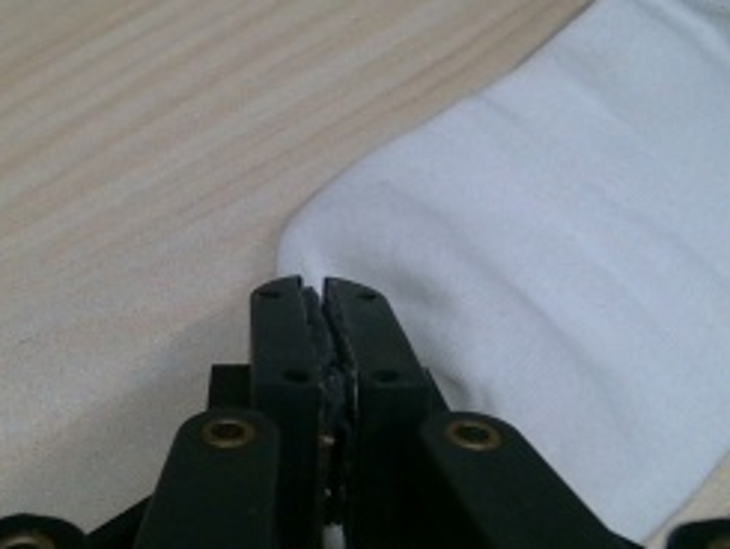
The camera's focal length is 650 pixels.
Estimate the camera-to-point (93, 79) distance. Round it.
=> About 13 centimetres.
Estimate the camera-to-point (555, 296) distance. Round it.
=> About 12 centimetres.
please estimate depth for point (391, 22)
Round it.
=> About 16 centimetres.
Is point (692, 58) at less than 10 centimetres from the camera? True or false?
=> False.
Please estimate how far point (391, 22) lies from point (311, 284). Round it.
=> About 8 centimetres.
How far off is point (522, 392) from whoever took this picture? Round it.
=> About 10 centimetres.
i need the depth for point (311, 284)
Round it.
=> About 11 centimetres.
